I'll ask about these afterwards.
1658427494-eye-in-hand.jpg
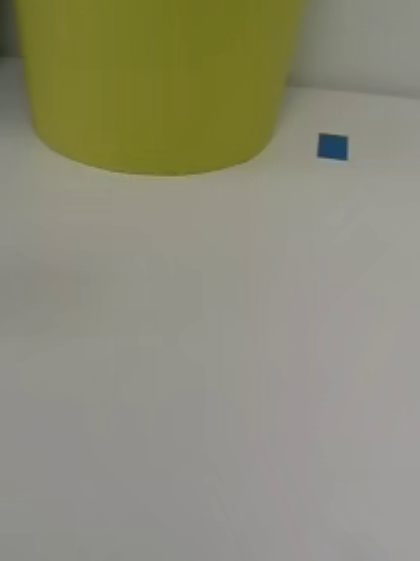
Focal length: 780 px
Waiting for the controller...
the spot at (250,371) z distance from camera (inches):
12
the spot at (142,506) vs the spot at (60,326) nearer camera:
spot at (142,506)
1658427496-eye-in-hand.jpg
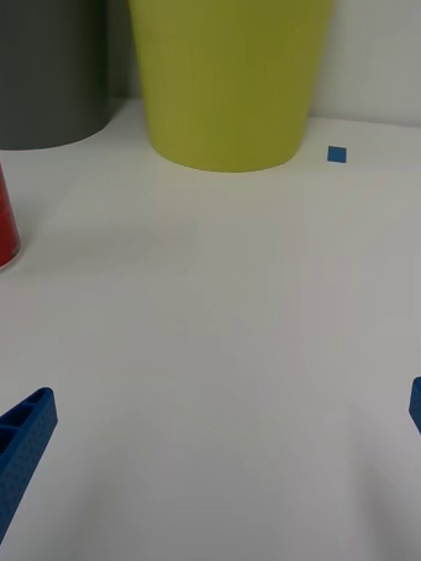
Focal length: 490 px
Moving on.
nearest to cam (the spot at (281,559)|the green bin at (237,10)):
spot at (281,559)
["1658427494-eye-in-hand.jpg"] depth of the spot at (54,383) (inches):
12
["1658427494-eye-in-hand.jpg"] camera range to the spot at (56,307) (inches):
13
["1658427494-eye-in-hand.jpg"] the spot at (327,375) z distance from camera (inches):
12
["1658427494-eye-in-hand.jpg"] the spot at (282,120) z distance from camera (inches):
21
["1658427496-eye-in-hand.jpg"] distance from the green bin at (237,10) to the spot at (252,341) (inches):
10
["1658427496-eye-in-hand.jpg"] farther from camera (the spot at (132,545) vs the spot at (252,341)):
spot at (252,341)
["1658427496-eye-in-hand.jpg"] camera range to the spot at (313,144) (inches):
20
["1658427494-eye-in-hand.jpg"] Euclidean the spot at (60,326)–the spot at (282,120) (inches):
11
